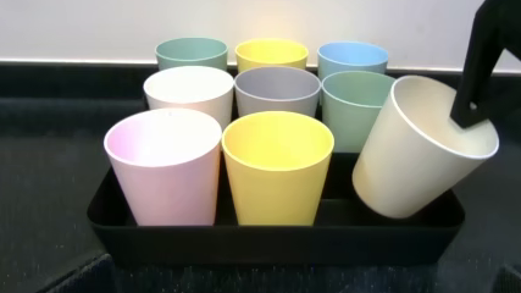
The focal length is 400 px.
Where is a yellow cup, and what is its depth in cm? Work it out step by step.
Pixel: (278, 142)
Opposite edges: (276, 223), (278, 111)
Span in the image = √((278 − 276)² + (223 − 111)²) = 112 px
Actual span ≈ 8.1 cm
Distance = focal length × actual span ÷ span in the image = 400 × 8.1 ÷ 112 = 28.9 cm
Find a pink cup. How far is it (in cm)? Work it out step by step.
Pixel: (161, 143)
Opposite edges: (162, 109), (162, 225)
Span in the image = 225 − 109 = 116 px
Actual span ≈ 8.2 cm
Distance = focal length × actual span ÷ span in the image = 400 × 8.2 ÷ 116 = 28.3 cm
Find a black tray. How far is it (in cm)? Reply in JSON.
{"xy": [354, 237], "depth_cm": 26.2}
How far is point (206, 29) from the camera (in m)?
0.450
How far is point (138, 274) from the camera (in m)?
0.273
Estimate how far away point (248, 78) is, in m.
0.362
